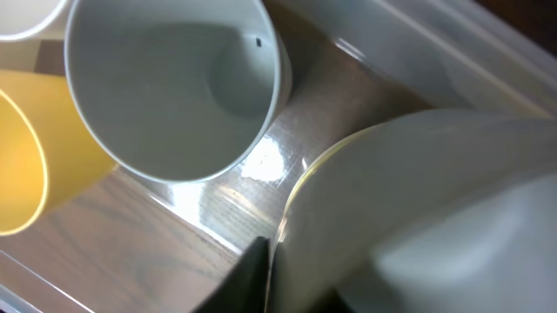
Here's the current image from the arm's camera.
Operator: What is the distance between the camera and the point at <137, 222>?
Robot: Maybe 8.8 inches.
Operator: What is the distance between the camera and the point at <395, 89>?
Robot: Maybe 6.3 inches.
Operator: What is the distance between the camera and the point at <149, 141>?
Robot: Maybe 4.4 inches.
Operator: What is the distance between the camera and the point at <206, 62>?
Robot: Maybe 6.7 inches.
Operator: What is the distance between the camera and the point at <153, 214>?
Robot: Maybe 8.6 inches.
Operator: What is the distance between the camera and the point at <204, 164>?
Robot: Maybe 4.2 inches.
